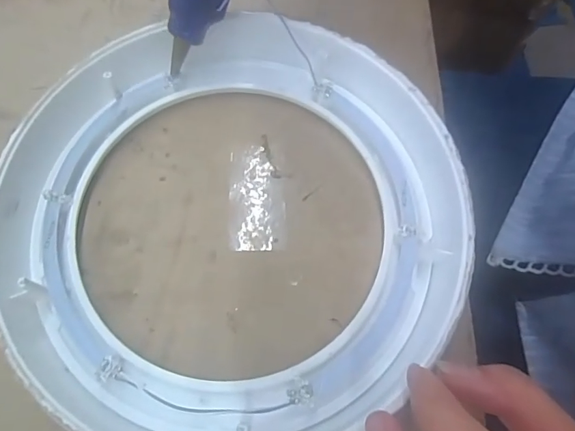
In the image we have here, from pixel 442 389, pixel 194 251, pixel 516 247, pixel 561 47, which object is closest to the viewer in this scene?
pixel 442 389

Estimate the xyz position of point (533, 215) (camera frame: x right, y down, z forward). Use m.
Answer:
(0.183, 0.000, 0.352)

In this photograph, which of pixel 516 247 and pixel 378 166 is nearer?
pixel 378 166

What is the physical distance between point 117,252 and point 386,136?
15.4 centimetres

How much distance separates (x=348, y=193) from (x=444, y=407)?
0.396ft

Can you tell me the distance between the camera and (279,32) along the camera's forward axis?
9.65 inches

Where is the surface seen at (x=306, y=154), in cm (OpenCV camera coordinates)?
(1.0, -3.4, 25.1)

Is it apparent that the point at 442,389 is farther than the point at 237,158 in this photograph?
No

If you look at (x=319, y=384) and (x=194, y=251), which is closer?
(x=319, y=384)

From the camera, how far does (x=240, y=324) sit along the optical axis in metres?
0.218

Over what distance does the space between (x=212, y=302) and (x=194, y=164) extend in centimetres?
7.7

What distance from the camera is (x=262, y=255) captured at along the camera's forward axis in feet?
0.761

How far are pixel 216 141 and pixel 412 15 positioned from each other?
0.493ft

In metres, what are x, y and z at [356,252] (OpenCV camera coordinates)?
(0.034, 0.019, 0.232)

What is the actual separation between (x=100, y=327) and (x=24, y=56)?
0.179 meters

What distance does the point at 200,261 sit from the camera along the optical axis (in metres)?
0.228

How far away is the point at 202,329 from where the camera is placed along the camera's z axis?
215 mm

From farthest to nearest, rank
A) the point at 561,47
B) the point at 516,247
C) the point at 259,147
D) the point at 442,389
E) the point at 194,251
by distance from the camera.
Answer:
the point at 561,47 > the point at 516,247 > the point at 259,147 > the point at 194,251 > the point at 442,389

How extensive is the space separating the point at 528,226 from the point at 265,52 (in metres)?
0.238

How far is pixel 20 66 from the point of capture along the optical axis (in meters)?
0.264

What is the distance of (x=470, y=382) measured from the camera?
0.165 m

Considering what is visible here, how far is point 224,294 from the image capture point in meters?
0.223

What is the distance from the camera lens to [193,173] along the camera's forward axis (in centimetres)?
24.5
